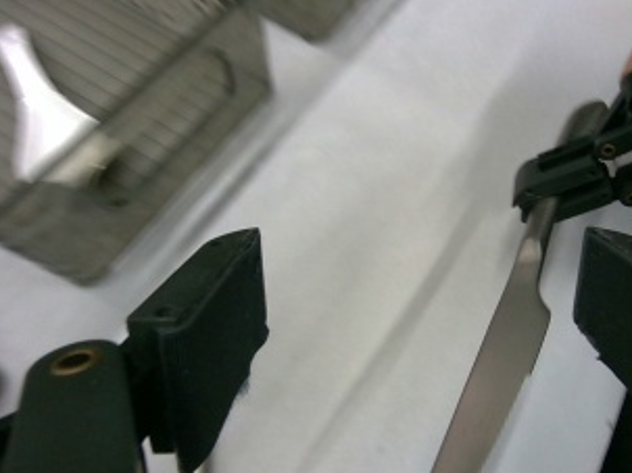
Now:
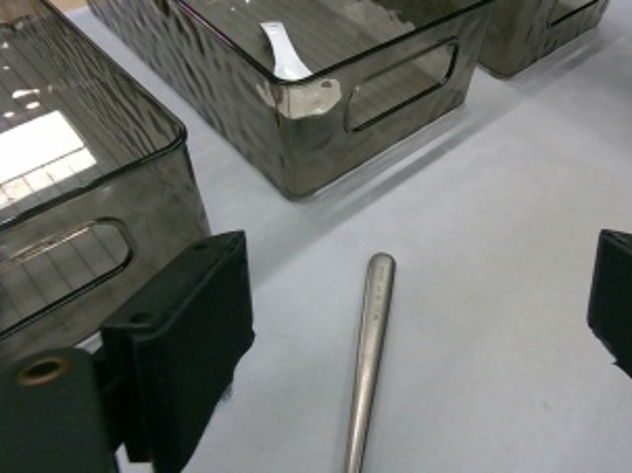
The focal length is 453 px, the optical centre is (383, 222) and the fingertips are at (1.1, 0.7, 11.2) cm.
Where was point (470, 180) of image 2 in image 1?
[288, 198]
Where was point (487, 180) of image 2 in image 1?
[307, 193]
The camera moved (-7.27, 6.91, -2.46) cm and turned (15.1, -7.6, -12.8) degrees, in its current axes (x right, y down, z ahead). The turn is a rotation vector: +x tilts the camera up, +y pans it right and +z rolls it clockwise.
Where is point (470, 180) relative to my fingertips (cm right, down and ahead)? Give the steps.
Match in image 1: (288, 198)
Lens distortion: small
Corrected for the turn = (288, 198) rotated by (-15.1, 7.6, 12.8) degrees = (342, 303)
Parallax in x = 342 − 470 = -128 px
Pixels from centre = 342 − 383 = -41 px
Depth = (focal length × move right − pixels from centre × move ahead) / parallax = (453 × (-7.27) − (-41) × (-2.46)) / (-128) = (-3293.31 − 100.86) / (-128) = -3394.17 / (-128) = 26.5 cm
Right of the camera = (x − centre x) × depth / focal length = (470 − 383) × 26.5 / 453 = 5.1 cm
Down from the camera = (y − centre y) × depth / focal length = (180 − 222) × 26.5 / 453 = -2.5 cm
From the fingertips = (right, down, depth) − fingertips = (5.1, -2.5, 26.5) − (1.1, 0.7, 11.2) = (4.0, -3.2, 15.3) cm
Would closing now pinch that exact spot? no
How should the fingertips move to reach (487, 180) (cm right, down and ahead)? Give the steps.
Match in image 1: (307, 193)
Lens distortion: small
Corrected for the turn = (307, 193) rotated by (-15.1, 7.6, 12.8) degrees = (362, 303)
Parallax in x = 362 − 487 = -125 px
Pixels from centre = 362 − 383 = -21 px
Depth = (focal length × move right − pixels from centre × move ahead) / parallax = (453 × (-7.27) − (-21) × (-2.46)) / (-125) = (-3293.31 − 51.66) / (-125) = -3344.97 / (-125) = 26.8 cm
Right of the camera = (x − centre x) × depth / focal length = (487 − 383) × 26.8 / 453 = 6.2 cm
Down from the camera = (y − centre y) × depth / focal length = (180 − 222) × 26.8 / 453 = -2.5 cm
From the fingertips = (right, down, depth) − fingertips = (6.2, -2.5, 26.8) − (1.1, 0.7, 11.2) = (5.1, -3.2, 15.6) cm
Would closing now pinch that exact spot? no
